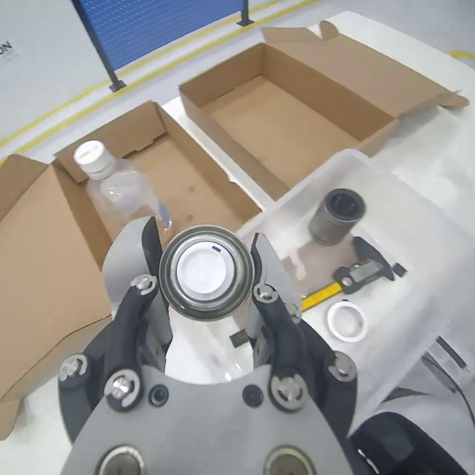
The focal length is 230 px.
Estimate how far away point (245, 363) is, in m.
0.278
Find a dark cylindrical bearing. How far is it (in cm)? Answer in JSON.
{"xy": [335, 215], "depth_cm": 26.7}
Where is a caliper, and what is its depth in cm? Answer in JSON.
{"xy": [362, 272], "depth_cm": 28.8}
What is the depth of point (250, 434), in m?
0.051
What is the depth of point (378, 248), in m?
0.314
